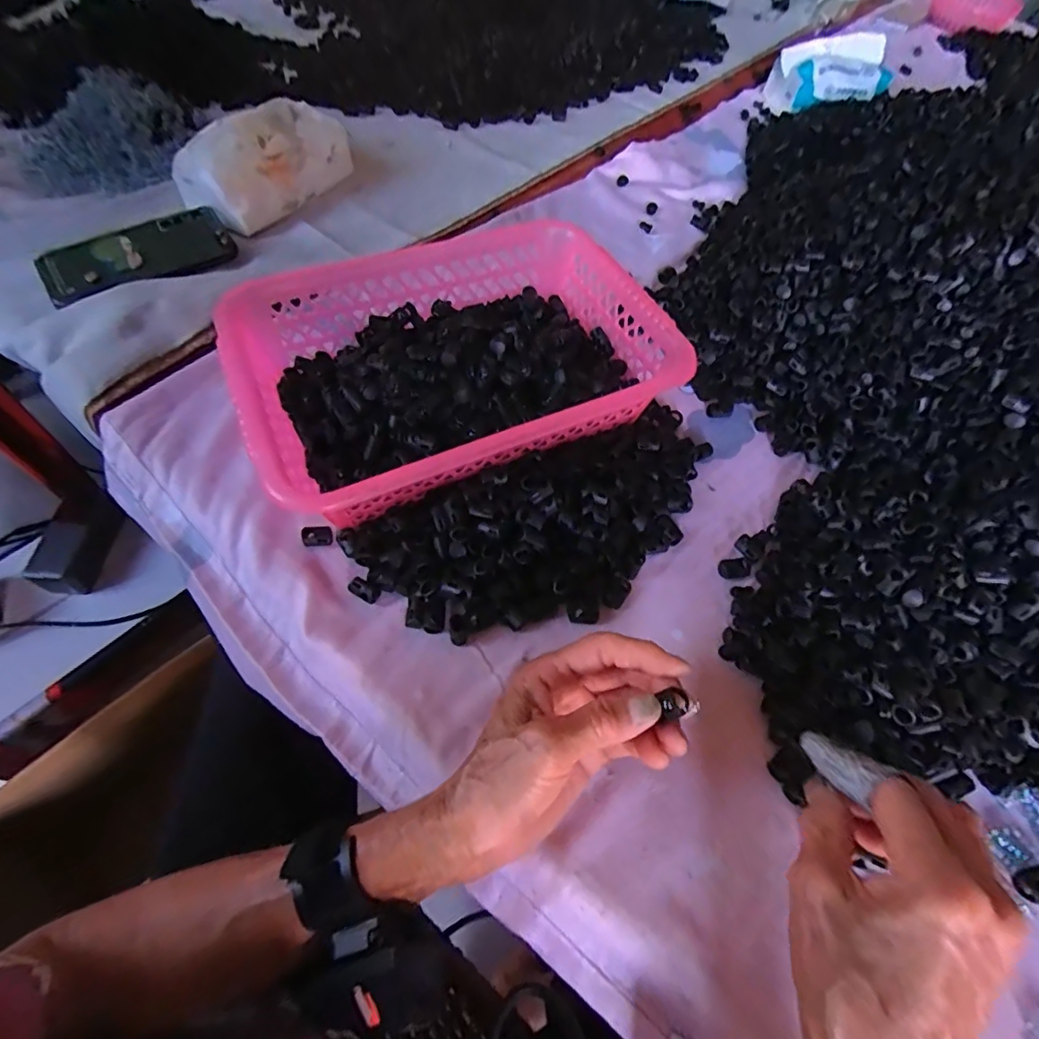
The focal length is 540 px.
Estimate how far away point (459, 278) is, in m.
0.38
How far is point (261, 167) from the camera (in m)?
0.53
